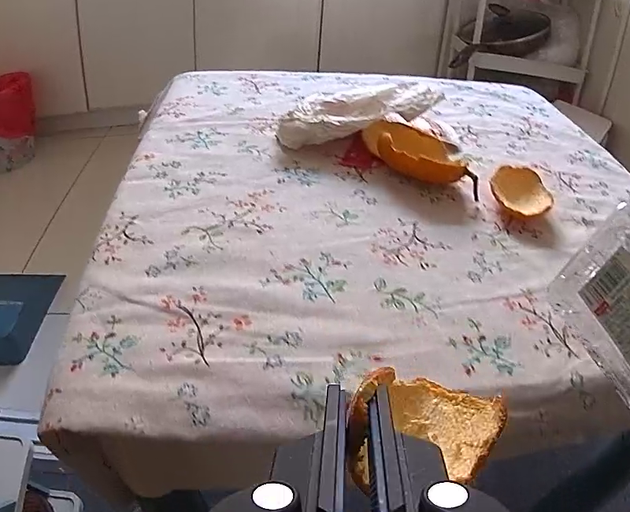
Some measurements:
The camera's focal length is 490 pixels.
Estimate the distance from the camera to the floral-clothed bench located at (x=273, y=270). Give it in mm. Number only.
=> 293
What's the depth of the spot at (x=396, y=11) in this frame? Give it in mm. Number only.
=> 1279
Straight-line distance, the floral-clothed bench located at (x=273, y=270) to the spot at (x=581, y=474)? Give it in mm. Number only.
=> 426
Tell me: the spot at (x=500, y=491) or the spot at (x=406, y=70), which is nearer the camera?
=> spot at (x=500, y=491)
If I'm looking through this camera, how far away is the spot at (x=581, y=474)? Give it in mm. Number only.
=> 444
